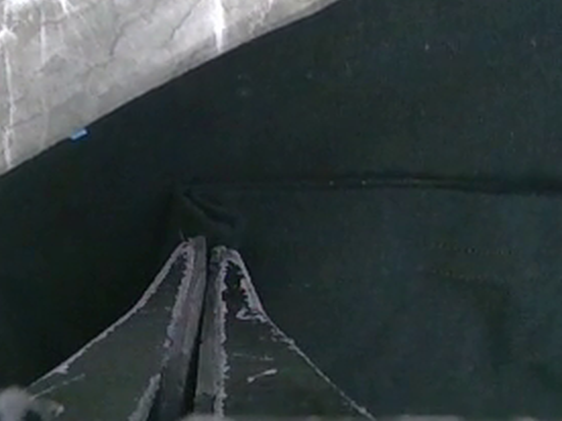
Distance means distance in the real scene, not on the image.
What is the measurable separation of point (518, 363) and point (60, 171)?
0.13m

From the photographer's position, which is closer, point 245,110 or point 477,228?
point 245,110

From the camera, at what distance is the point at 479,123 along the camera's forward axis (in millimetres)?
185

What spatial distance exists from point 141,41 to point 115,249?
0.04m

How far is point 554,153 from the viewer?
19.7cm

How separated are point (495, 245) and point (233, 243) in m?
0.07

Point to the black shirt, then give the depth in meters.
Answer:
[514, 86], 0.187 meters

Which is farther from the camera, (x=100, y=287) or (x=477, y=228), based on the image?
(x=477, y=228)

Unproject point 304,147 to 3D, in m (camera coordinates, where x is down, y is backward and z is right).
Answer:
(-0.013, -0.168, 0.005)

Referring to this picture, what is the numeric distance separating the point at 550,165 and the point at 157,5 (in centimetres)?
10.4

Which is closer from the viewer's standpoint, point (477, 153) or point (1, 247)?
point (1, 247)

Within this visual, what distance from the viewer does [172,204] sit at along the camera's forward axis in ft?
0.52

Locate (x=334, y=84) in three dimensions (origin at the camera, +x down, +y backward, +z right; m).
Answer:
(-0.027, -0.167, 0.011)

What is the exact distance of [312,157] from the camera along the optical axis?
0.17m

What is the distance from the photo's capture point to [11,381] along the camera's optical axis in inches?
5.77

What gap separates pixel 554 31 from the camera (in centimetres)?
19.0

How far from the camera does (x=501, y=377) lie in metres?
0.21

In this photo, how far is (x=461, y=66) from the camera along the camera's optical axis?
0.18m
